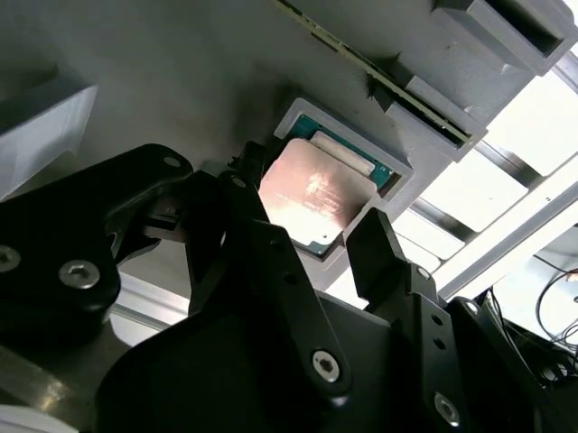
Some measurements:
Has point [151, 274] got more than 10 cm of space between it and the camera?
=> Yes
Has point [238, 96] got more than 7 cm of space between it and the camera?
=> Yes
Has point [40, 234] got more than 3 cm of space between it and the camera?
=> Yes
